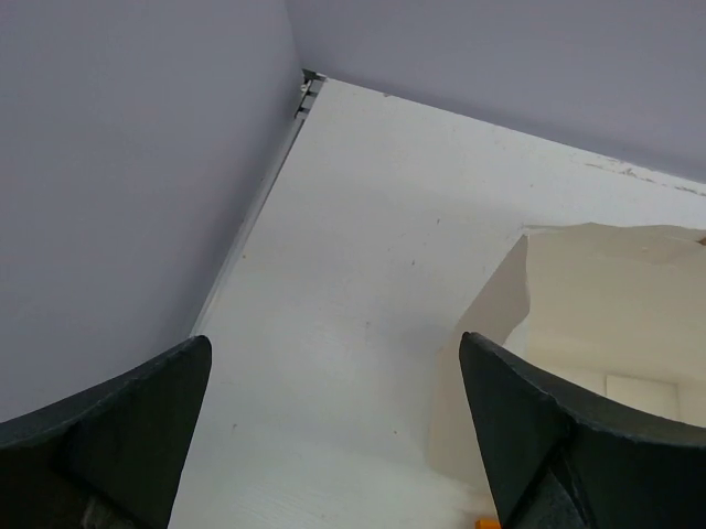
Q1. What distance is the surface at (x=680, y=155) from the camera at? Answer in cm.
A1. 52.3 centimetres, roughly.

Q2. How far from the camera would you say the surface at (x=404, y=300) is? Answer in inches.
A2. It's about 19.6 inches away.

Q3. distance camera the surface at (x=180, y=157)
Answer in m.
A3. Roughly 0.426 metres from the viewpoint.

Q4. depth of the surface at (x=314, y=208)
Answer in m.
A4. Approximately 0.541 metres.

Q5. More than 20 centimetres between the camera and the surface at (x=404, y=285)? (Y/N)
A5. Y

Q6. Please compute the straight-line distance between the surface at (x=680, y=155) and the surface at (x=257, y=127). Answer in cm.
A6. About 52.9 centimetres.

